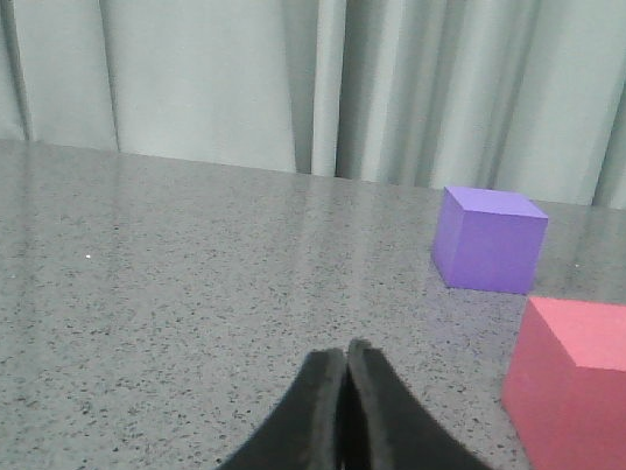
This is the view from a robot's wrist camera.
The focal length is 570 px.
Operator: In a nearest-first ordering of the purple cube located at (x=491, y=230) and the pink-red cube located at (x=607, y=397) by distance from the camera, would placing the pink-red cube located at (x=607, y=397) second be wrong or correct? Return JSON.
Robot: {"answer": "wrong"}
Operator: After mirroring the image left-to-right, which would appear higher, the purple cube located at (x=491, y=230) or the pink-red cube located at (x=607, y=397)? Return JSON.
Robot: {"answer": "the purple cube"}
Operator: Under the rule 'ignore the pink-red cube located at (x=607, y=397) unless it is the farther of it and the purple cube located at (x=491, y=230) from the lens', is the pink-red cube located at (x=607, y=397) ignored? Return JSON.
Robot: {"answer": "yes"}
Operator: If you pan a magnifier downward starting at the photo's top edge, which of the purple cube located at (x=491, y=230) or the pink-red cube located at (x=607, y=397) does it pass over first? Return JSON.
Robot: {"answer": "the purple cube"}
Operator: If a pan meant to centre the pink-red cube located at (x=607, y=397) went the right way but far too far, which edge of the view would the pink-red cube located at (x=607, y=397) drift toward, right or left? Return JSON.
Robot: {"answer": "left"}
